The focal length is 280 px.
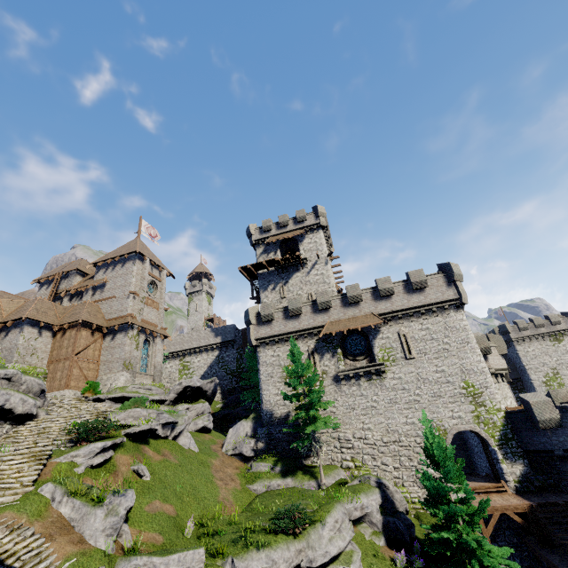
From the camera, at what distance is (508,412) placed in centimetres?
2150

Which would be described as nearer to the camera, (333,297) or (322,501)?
(322,501)

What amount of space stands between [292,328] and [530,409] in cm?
1910

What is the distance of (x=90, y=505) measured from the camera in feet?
37.5

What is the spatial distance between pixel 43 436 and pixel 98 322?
51.6ft

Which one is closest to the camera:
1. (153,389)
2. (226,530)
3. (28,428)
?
(226,530)

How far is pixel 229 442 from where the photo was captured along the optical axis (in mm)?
25703

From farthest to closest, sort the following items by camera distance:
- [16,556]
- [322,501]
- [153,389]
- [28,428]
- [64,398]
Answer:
[153,389] > [64,398] > [28,428] > [322,501] > [16,556]

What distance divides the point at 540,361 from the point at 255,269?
5113 cm

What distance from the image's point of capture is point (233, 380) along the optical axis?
4206cm

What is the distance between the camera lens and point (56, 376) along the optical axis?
86.7ft

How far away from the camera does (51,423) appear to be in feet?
58.0

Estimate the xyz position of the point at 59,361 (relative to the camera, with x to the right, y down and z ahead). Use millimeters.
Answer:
(-21414, 7391, 27031)

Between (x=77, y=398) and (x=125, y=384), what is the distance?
3955mm

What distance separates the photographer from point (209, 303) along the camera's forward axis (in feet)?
260

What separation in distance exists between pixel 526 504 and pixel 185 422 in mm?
23684

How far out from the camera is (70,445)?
50.0 ft

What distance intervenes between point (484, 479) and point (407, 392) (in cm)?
789

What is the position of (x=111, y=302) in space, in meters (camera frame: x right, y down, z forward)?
(-19.77, 2.08, 32.53)

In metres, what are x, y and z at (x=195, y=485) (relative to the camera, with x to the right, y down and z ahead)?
(-5.55, 12.69, 17.84)

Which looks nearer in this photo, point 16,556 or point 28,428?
point 16,556

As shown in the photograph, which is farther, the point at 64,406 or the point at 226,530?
the point at 64,406

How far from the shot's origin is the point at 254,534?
13828 millimetres
